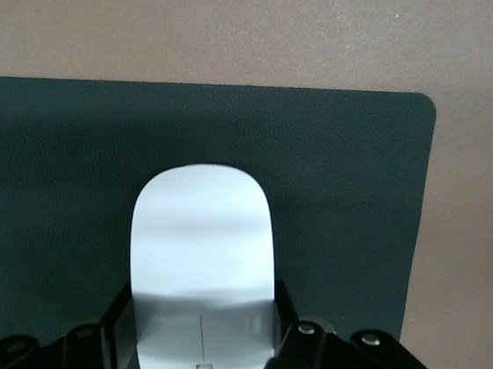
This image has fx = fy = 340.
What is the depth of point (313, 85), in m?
0.151
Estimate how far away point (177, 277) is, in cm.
14.6
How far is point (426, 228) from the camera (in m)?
0.174
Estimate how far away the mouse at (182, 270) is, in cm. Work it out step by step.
Physical size ≈ 6.1 cm
Edge pixels: (130, 272), (273, 268)
Size in the image = √((273 - 130)² + (272 - 268)²) = 143 px
Distance from the camera = focal length × physical size / size in the image = 340 × 6.1 / 143 = 14.5 cm
